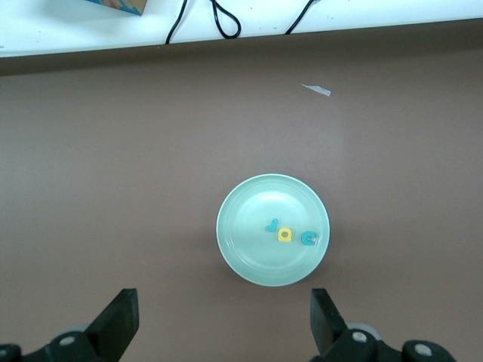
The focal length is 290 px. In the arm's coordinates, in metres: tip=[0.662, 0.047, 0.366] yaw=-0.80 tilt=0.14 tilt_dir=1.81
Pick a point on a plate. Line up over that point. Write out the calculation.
Plate: at (272, 222)
Going straight down, the gripper lands at: (263, 214)
Gap right in the picture ~ 0.017 m
Gap up in the picture ~ -0.015 m
Picture right, in the arm's axes = (cos(yaw), sin(yaw)) = (cos(-0.80), sin(-0.80)) = (0.697, -0.717)
Picture up, in the arm's axes = (-sin(yaw), cos(yaw)) = (0.717, 0.697)
Move = gap right * picture right + gap up * picture up = 0.017 * (0.697, -0.717) + (-0.015) * (0.717, 0.697) = (0.001, -0.023) m
Goal = tip + move = (0.662, 0.047) + (0.001, -0.023) = (0.663, 0.024) m
Distance to move = sqrt(0.001**2 + (-0.023)**2) = 0.023 m
Lined up before the move (within 0.02 m)? 0.023 >= 0.02, so no
